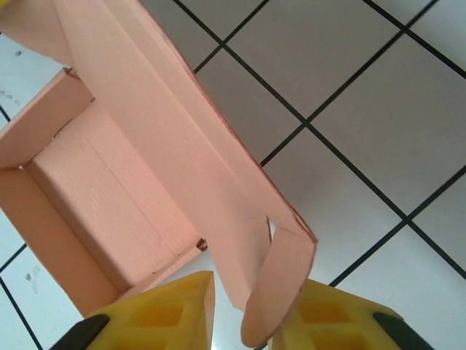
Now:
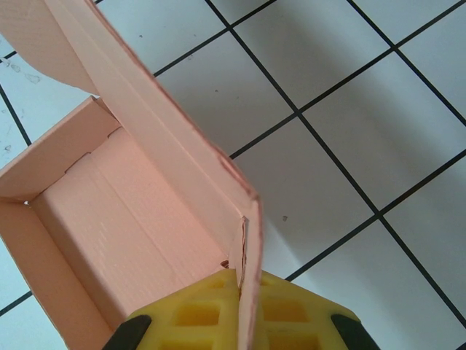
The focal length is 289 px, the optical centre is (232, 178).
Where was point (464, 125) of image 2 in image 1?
out of view
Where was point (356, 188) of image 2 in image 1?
[378, 194]
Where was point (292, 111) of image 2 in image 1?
[299, 123]
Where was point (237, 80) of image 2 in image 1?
[239, 99]
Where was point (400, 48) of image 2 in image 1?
[411, 28]
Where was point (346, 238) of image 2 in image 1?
[373, 249]
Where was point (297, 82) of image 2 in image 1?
[301, 90]
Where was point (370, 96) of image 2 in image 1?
[382, 91]
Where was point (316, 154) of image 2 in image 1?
[331, 164]
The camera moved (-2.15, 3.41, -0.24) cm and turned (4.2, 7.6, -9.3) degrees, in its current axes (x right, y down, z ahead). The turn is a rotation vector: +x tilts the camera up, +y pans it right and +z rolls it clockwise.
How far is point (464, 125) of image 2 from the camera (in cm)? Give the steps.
Same point in image 1: out of view, so can't triangulate
Depth ≈ 22.2 cm
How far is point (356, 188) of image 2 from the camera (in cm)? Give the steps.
Same point in image 1: (378, 194)
Lens distortion: small
Corrected for the turn = (378, 194) rotated by (-4.2, -7.6, 9.3) degrees = (328, 233)
Disparity in y = 233 − 188 = 45 px
Pixels from centre = 233 − 178 = 55 px
Depth = (focal length × move down − pixels from centre × move ahead) / disparity = (289 × 3.41 − 55 × (-0.24)) / 45 = (985.49 − (-13.2)) / 45 = 998.69 / 45 = 22.2 cm
